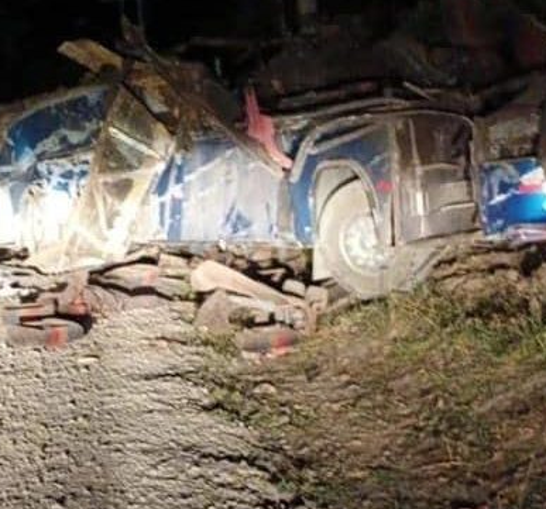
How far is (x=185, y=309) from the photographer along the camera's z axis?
7.93 metres

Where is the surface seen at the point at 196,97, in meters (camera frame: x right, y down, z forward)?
(-0.63, -1.31, 7.71)

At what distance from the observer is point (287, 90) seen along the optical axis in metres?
8.78

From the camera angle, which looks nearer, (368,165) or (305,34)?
(368,165)

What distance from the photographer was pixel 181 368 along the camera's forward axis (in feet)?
21.8

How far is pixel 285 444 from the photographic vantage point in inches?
213

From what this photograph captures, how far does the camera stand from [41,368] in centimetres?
691

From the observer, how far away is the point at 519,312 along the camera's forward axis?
6.36m

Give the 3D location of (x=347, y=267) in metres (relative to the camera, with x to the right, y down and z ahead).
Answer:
(0.58, 0.10, 7.35)

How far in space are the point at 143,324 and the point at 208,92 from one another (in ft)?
6.61

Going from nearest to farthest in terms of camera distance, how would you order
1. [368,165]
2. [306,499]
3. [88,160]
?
[306,499] < [368,165] < [88,160]

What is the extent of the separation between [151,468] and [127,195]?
3466 millimetres

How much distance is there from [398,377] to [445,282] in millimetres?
1310

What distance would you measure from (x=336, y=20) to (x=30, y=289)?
4151 mm

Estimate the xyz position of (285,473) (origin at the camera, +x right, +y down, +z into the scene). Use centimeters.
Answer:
(7, 117, 507)

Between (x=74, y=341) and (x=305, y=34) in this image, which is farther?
(x=305, y=34)

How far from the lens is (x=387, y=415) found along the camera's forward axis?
565 cm

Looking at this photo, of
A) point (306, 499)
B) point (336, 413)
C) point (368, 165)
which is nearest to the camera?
point (306, 499)

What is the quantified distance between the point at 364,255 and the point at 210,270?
4.53 ft

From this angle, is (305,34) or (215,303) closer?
(215,303)

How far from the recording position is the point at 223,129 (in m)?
7.58

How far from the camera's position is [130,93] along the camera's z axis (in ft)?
26.6

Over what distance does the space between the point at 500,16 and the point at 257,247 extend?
9.33 feet
